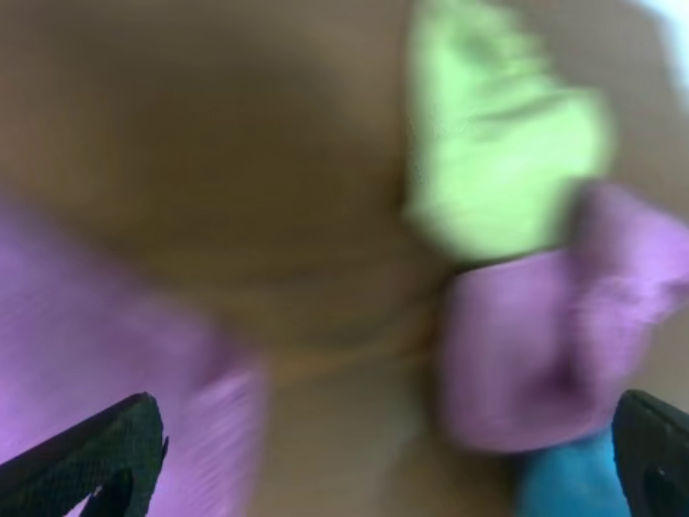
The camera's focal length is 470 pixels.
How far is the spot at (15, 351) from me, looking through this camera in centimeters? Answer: 15.9
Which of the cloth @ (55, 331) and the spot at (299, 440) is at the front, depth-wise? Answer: cloth @ (55, 331)
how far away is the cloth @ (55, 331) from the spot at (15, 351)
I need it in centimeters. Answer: 1.2
